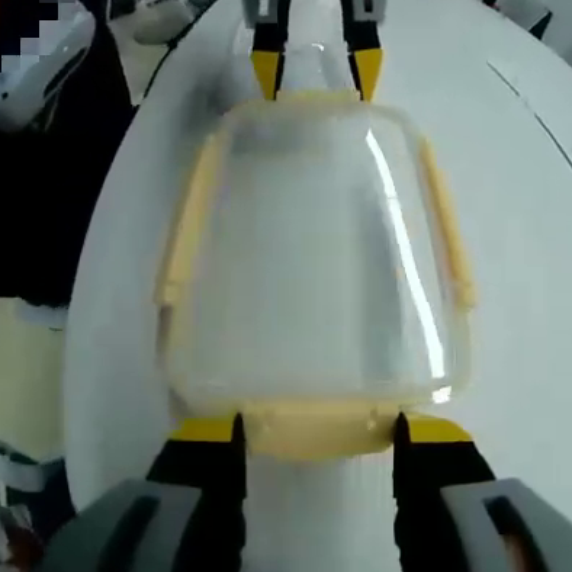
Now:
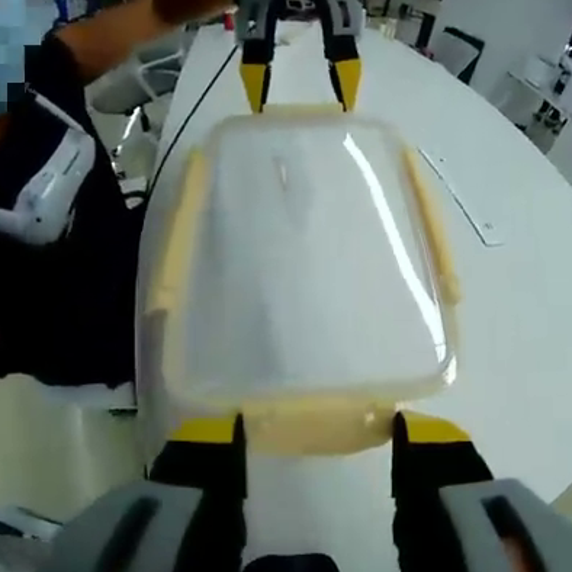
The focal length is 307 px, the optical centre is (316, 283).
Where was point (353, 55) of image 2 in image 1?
moved
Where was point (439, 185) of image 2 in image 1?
[516, 98]
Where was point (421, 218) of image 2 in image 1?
moved
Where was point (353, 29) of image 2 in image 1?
moved
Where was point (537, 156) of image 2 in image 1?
out of view
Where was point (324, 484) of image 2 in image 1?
[318, 478]
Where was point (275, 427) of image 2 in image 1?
moved
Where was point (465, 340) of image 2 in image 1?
[561, 275]
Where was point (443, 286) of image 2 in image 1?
moved
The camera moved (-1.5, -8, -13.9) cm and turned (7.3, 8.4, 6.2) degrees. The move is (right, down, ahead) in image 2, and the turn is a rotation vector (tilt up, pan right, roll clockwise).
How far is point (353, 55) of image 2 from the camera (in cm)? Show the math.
In image 1: it moved, so can't triangulate
Depth ≈ 18.4 cm
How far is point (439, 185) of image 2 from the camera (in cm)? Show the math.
In image 1: (516, 98)
Lens distortion: too large to triangulate
Depth ≈ 56.6 cm
